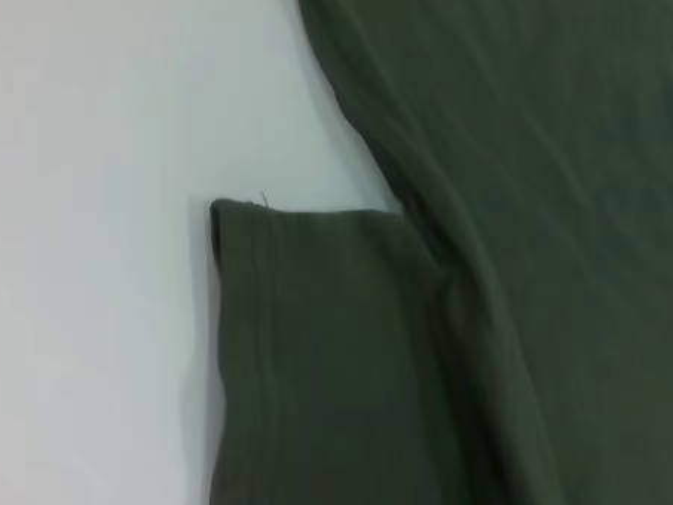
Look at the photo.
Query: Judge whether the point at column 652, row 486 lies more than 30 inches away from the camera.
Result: no
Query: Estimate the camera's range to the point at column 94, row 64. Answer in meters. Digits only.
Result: 0.312
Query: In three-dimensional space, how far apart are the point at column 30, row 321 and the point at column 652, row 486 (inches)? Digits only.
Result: 9.1
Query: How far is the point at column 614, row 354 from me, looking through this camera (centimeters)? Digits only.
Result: 37.0
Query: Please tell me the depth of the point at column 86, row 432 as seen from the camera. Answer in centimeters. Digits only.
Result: 24.0
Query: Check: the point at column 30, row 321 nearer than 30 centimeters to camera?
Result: yes
